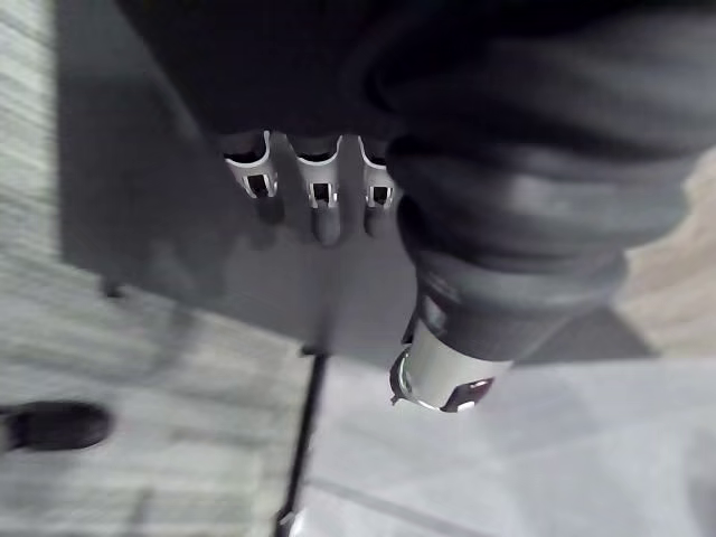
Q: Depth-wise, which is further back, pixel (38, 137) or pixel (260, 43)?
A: pixel (38, 137)
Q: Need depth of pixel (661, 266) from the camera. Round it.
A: around 22 cm
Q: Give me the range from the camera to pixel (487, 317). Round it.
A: around 10 cm
